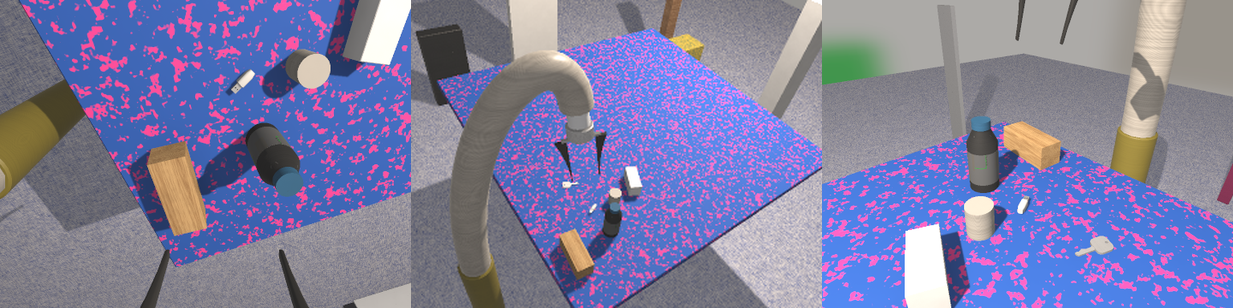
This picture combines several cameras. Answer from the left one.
Question: Is the bottle left or right of the robot hand?
Answer: right

Question: Is the block at (177, 187) left or right of the robot hand?
Answer: left

Question: Is the cylinder left or right of the robot hand?
Answer: right

Question: Is the box at (377, 30) left or right of the robot hand?
Answer: right

Question: Is the plug left or right of the robot hand?
Answer: right

Question: Tell me the distance from the viewpoint to the plug. Measure in inches. A rough figure will do.
Answer: 14 in

